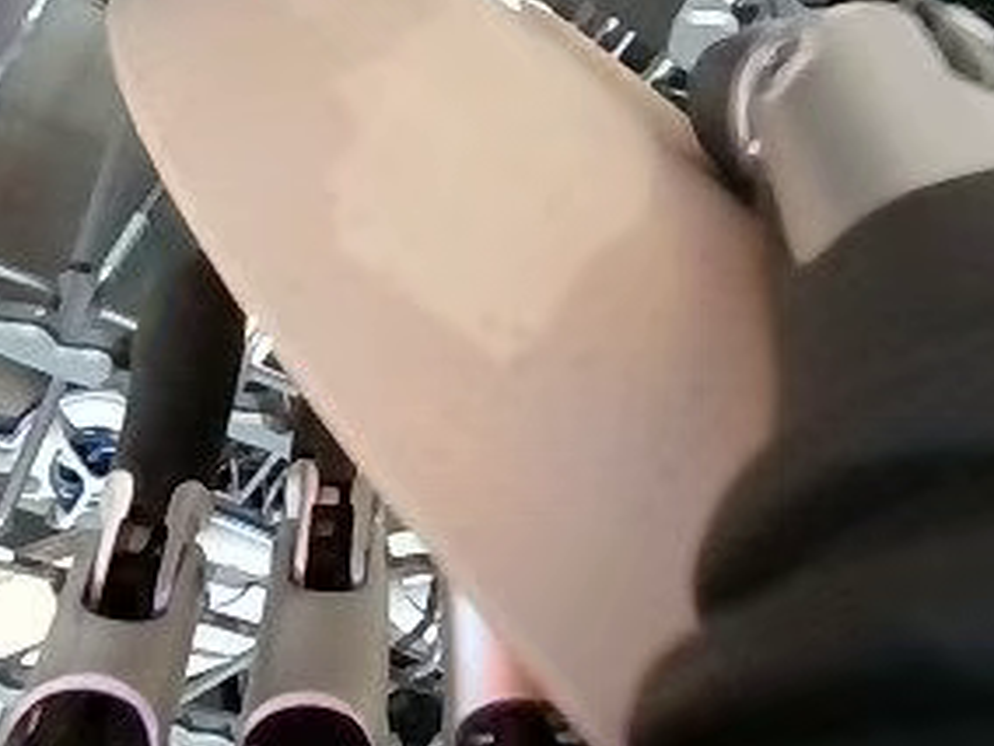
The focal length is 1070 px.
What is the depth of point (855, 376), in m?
0.060
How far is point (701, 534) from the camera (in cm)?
6.8
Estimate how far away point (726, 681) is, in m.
0.055
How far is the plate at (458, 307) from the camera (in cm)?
9.1
